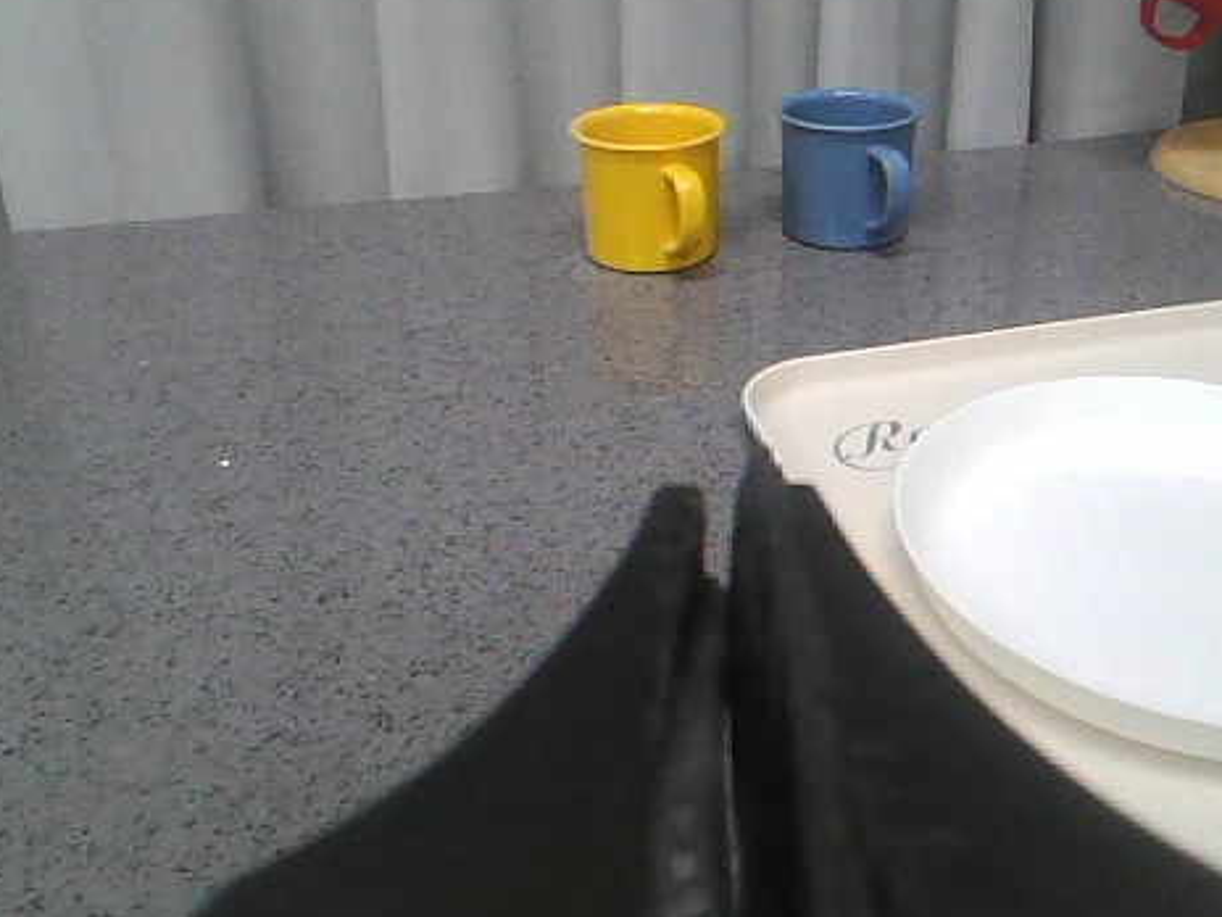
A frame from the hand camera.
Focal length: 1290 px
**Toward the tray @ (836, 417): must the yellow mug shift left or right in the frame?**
Right.

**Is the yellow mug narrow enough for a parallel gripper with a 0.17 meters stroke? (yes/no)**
Yes.

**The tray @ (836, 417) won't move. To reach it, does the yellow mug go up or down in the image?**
Down.

